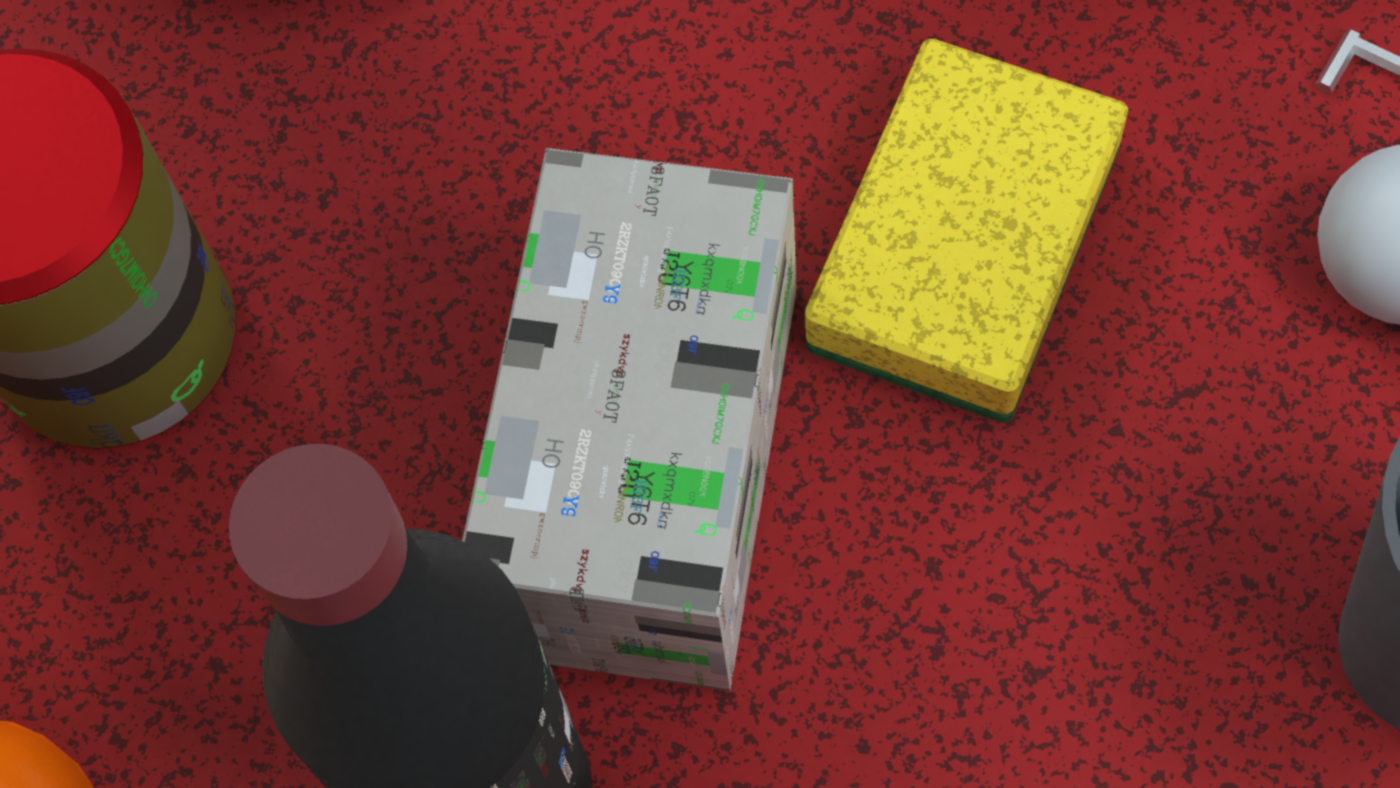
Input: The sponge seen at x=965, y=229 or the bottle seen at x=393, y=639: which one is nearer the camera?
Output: bottle
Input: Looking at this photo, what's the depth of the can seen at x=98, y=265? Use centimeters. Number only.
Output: 59.4
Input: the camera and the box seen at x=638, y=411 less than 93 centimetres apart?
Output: yep
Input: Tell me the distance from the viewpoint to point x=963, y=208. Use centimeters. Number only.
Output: 67.1
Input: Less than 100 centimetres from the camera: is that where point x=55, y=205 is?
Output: yep
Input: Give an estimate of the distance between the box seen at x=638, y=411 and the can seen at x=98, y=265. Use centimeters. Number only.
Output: 14.2
